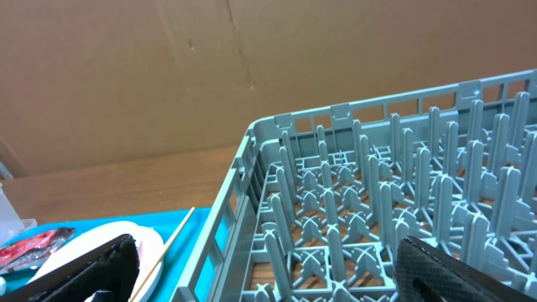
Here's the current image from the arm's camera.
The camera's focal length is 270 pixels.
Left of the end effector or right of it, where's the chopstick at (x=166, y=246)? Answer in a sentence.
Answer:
Horizontally, the chopstick at (x=166, y=246) is offset from the gripper to the left.
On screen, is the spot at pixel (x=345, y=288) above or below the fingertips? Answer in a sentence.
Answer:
In the frame, the spot at pixel (x=345, y=288) is below the fingertips.
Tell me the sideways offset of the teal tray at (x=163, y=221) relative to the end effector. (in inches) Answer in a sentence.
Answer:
The lateral move that lines the hand up with the teal tray at (x=163, y=221) is 6.5 in to the left.
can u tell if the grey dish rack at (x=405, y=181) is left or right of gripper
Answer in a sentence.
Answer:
Aligning the TCP with the grey dish rack at (x=405, y=181) requires a shift to the right.
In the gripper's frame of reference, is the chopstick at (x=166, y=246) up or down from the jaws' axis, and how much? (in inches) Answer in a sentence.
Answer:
The up/down move of the end effector in its own frame that lines it up with the chopstick at (x=166, y=246) is 7.0 in down.
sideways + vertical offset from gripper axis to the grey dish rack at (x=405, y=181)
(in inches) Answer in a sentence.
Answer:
The alignment correction needed for the grey dish rack at (x=405, y=181) in the end effector's frame is 7.3 in to the right and 4.6 in down.
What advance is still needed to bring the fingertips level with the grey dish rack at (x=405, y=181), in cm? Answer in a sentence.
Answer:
Along where the gripper points, the separation between its tips and the grey dish rack at (x=405, y=181) is 24.1 cm.
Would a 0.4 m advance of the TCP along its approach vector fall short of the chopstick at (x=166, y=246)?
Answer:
No
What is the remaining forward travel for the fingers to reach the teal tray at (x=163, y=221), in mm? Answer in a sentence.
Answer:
To be level with the teal tray at (x=163, y=221), the gripper must still advance 271 mm.
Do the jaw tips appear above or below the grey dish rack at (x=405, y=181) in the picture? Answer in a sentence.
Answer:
In the picture, the jaw tips are below the grey dish rack at (x=405, y=181).
